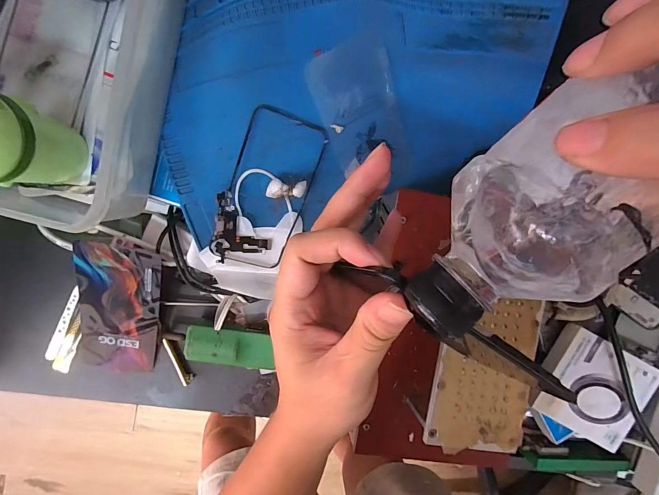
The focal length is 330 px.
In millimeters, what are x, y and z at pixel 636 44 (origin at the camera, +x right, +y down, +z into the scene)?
(89, -59, 97)

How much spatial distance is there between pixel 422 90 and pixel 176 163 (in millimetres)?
237

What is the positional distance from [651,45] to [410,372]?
0.950ft

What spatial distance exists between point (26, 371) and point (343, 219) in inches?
16.22

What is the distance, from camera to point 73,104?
264 millimetres

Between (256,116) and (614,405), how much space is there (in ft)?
1.582

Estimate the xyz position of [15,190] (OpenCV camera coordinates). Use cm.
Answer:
(-26.5, -4.8, 27.3)

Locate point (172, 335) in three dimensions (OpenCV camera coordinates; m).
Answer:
(-0.178, 0.099, 0.368)

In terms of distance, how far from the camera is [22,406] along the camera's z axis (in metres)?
1.141

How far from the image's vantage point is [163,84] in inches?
11.20

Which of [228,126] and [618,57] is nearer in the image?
[618,57]

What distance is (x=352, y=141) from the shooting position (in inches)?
12.95

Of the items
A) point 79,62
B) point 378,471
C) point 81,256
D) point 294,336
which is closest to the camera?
point 294,336

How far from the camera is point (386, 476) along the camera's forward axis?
60.0 cm

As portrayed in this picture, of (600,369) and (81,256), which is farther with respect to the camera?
(600,369)

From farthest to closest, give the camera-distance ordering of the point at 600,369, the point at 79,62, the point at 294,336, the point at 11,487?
the point at 11,487
the point at 600,369
the point at 79,62
the point at 294,336

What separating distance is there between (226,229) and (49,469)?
1479mm

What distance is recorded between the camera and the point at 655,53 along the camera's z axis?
0.094 metres

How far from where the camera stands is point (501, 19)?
22.3 centimetres

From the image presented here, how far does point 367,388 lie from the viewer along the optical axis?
17.9 cm

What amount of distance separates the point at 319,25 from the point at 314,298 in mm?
231

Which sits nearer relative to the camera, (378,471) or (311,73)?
(311,73)

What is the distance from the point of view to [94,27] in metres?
0.264
